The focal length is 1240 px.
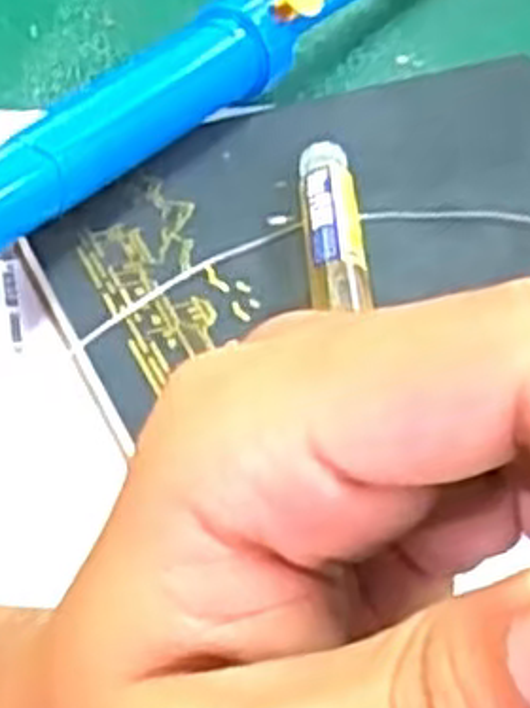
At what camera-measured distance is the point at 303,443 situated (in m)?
0.14

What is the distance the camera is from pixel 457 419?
135 millimetres

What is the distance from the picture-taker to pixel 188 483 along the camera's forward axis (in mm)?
145

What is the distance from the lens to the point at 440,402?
13.4 centimetres

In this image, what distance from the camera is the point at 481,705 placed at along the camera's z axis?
0.414ft

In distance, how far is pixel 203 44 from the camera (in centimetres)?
41.2

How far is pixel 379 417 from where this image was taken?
0.447 feet

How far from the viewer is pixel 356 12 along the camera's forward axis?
500mm

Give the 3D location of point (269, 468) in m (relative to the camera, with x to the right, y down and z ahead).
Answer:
(0.000, 0.013, 0.141)

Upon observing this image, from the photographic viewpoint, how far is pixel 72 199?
0.37 meters
